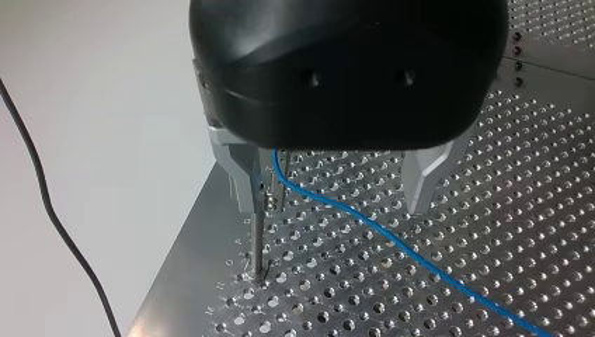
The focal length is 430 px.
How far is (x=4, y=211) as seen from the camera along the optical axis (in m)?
0.374

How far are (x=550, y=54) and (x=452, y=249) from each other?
0.333 metres

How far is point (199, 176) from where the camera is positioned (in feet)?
1.345

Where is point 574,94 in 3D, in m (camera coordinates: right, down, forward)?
(0.318, -0.102, 0.499)

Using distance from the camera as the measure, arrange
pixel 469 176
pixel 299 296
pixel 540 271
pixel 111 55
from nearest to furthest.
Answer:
1. pixel 299 296
2. pixel 540 271
3. pixel 469 176
4. pixel 111 55

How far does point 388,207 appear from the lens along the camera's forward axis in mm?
387

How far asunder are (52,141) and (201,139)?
141mm

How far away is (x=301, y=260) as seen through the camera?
349mm

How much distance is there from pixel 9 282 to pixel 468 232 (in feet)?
1.271

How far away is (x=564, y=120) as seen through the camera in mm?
474

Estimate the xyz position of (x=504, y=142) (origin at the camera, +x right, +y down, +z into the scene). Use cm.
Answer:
(21.1, -4.1, 44.6)

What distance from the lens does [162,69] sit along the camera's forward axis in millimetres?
495

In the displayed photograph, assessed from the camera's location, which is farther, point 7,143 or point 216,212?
point 7,143

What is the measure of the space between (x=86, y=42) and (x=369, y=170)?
0.372m

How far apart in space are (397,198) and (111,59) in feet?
1.188

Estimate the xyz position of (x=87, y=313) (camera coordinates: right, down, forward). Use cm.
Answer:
(-17.0, 10.5, 33.9)

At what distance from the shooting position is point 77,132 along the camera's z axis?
0.427 metres

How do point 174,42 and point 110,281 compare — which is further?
point 174,42

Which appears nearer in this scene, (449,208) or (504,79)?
(449,208)

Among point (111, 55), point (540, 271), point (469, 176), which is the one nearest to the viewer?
point (540, 271)

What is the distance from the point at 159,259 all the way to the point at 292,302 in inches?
4.69

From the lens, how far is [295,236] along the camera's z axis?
1.208 feet

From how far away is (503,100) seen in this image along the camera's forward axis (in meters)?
0.482
